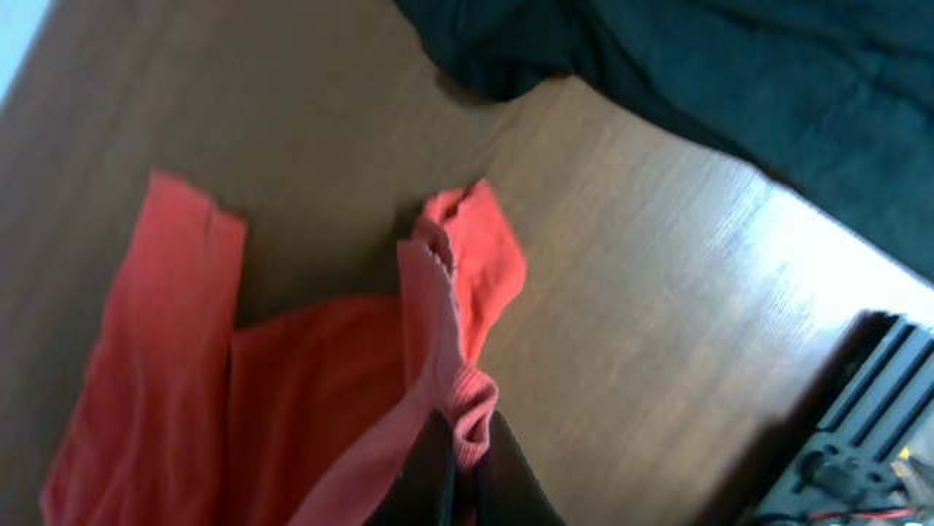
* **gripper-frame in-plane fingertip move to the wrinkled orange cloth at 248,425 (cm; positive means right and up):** [-18.8, -22.9]
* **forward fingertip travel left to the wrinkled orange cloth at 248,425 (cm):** 24.1
